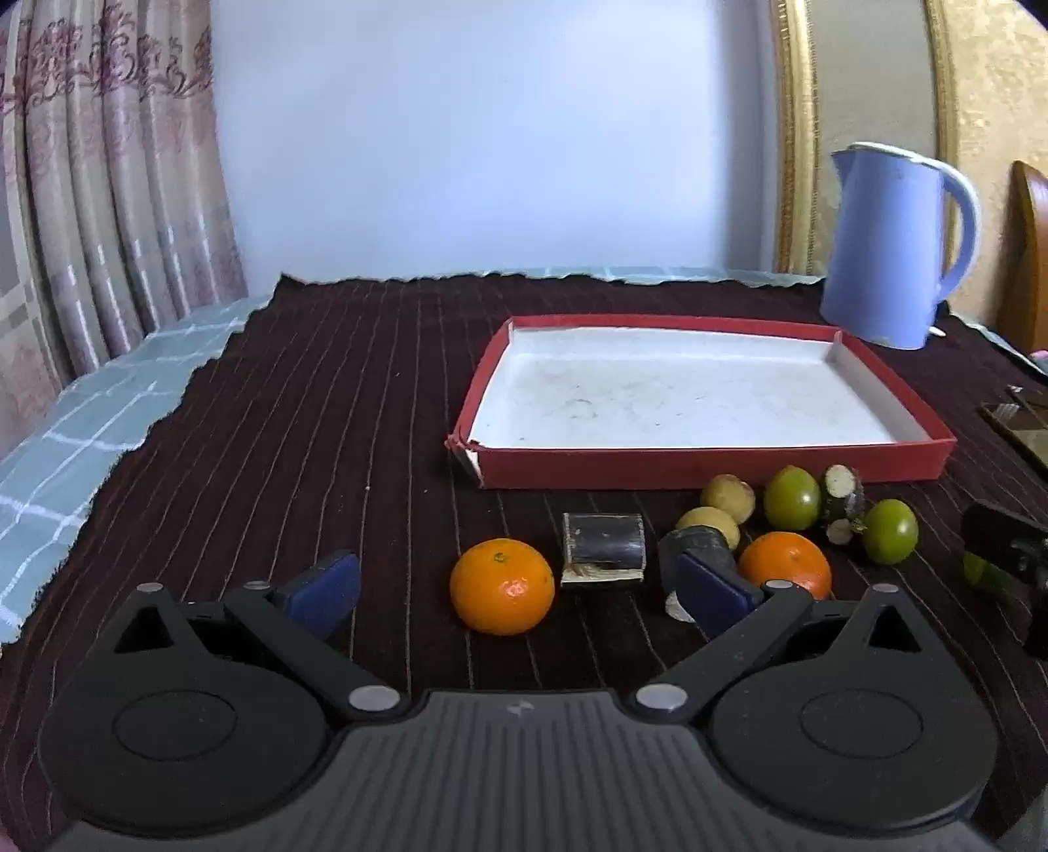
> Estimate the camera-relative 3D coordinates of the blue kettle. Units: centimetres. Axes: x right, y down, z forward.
(40.1, -16.5, 40.7)
